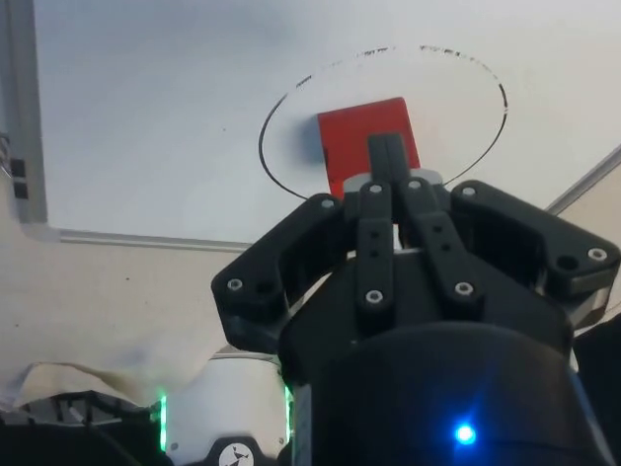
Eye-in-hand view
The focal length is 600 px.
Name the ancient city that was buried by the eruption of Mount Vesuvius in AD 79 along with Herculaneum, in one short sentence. The city was Pompeii.
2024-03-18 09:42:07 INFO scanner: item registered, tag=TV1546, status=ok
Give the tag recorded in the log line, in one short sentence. The recorded tag is TV1546.
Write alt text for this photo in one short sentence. A black robot gripper reaches over a red block on a whiteboard.
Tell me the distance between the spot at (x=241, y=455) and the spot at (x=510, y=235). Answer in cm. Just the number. 52.8
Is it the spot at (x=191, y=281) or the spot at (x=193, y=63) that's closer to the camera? spot at (x=193, y=63)
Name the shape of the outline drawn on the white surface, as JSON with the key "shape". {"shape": "oval"}
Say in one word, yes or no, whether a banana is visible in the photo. No
